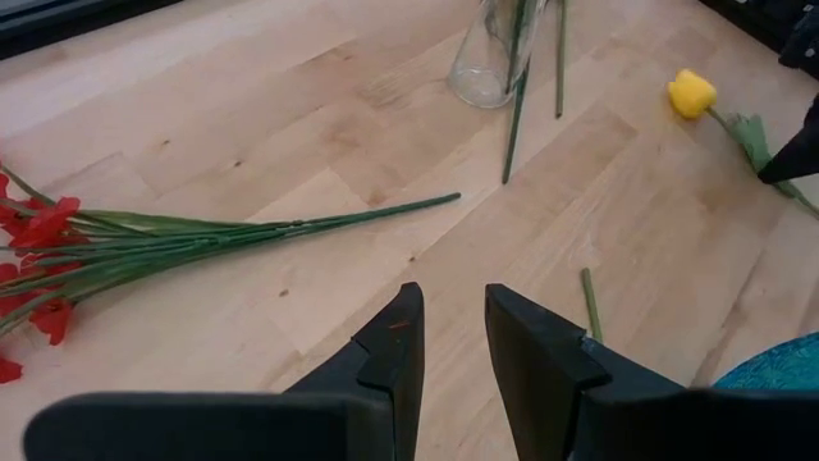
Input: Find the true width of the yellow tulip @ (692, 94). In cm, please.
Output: 4.5
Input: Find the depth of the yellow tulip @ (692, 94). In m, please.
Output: 0.396
